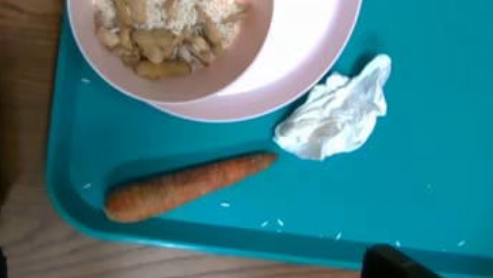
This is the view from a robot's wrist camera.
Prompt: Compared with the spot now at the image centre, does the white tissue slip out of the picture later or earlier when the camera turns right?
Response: later

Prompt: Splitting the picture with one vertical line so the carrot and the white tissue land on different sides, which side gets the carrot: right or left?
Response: left

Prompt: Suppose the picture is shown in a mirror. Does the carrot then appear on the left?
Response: no

